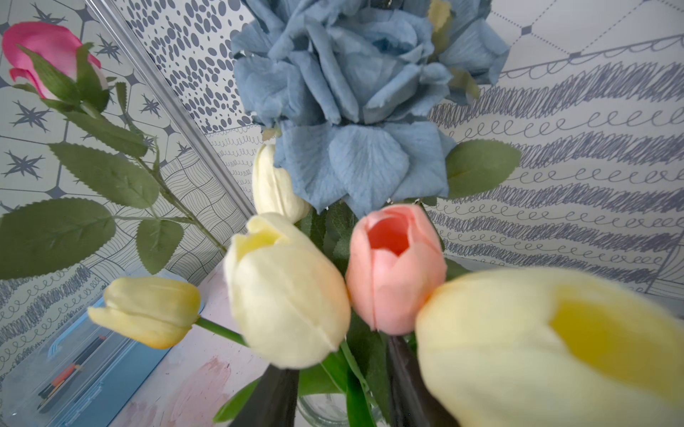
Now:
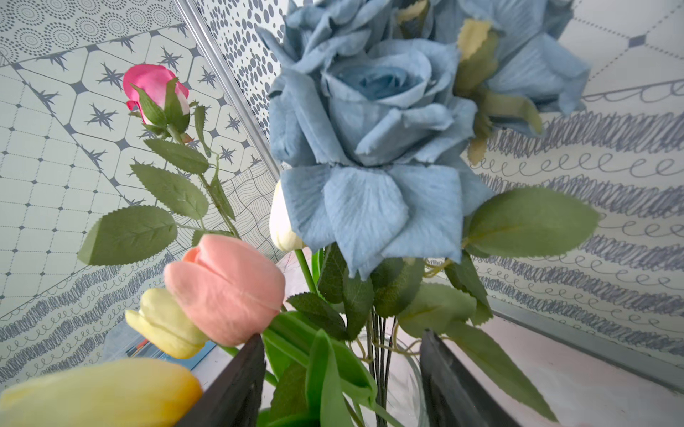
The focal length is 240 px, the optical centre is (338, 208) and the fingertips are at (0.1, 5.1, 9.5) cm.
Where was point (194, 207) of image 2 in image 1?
[140, 193]
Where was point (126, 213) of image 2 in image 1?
[40, 209]
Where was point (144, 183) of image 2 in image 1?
[71, 167]
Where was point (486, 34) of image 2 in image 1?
[449, 12]
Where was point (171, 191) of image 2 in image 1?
[108, 176]
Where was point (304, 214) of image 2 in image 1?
[309, 175]
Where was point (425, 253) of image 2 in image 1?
[423, 192]
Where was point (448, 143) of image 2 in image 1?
[435, 99]
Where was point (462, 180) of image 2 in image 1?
[439, 133]
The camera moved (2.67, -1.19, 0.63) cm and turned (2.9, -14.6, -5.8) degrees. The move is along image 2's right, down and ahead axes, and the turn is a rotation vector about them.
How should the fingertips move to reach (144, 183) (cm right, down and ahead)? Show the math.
In image 1: (71, 167)
Lens distortion: small
Without the rotation = (71, 167) rotated by (-2.9, 14.6, 5.8) degrees = (184, 168)
Parallax in x = 184 - 144 = 40 px
Pixels from centre = 184 - 338 = -154 px
Depth = (focal length × move right - pixels from centre × move ahead) / parallax = (240 × 2.67 - (-154) × 0.63) / 40 = (640.8 - (-97.02)) / 40 = 737.82 / 40 = 18.4 cm
Right of the camera = (x - centre x) × depth / focal length = (144 - 338) × 18.4 / 240 = -14.9 cm
Down from the camera = (y - centre y) × depth / focal length = (183 - 208) × 18.4 / 240 = -1.9 cm
From the fingertips = (right, down, depth) - fingertips = (-14.9, -1.9, 18.4) - (0.1, 5.1, 9.5) = (-15.0, -7.0, 8.9) cm
Would the fingertips close on that exact spot? no
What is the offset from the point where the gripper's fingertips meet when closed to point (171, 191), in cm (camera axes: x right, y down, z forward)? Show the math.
In image 1: (108, 176)
Lens distortion: small
Without the rotation = (108, 176) rotated by (-2.9, 14.6, 5.8) degrees = (208, 177)
Parallax in x = 208 - 171 = 37 px
Pixels from centre = 208 - 338 = -130 px
Depth = (focal length × move right - pixels from centre × move ahead) / parallax = (240 × 2.67 - (-130) × 0.63) / 37 = (640.8 - (-81.9)) / 37 = 722.7 / 37 = 19.5 cm
Right of the camera = (x - centre x) × depth / focal length = (171 - 338) × 19.5 / 240 = -13.6 cm
Down from the camera = (y - centre y) × depth / focal length = (191 - 208) × 19.5 / 240 = -1.4 cm
From the fingertips = (right, down, depth) - fingertips = (-13.6, -1.4, 19.5) - (0.1, 5.1, 9.5) = (-13.7, -6.5, 10.0) cm
Would the fingertips close on that exact spot? no
